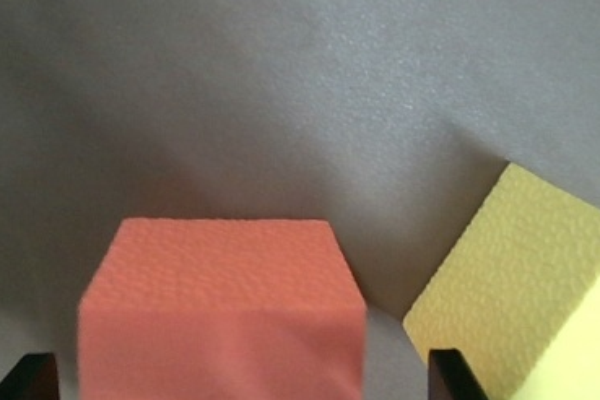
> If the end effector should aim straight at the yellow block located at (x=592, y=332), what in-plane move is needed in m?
Jog 0.075 m to the right and 0.021 m up.
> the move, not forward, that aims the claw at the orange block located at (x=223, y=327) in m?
Adjust 0.002 m to the left and 0.025 m up.
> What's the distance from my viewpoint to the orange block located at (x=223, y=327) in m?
Looks like 0.126 m.
